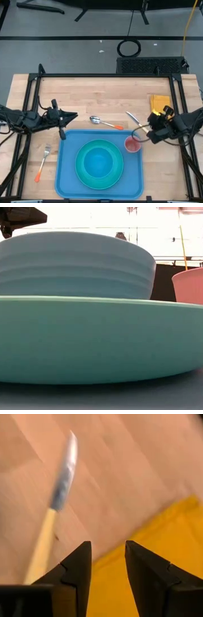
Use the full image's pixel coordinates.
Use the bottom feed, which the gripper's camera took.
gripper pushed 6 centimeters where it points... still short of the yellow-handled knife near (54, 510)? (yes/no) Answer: yes
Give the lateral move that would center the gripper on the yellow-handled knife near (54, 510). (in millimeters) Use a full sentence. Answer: The TCP must translate sideways to align with the yellow-handled knife near (54, 510), by 52 millimeters left.
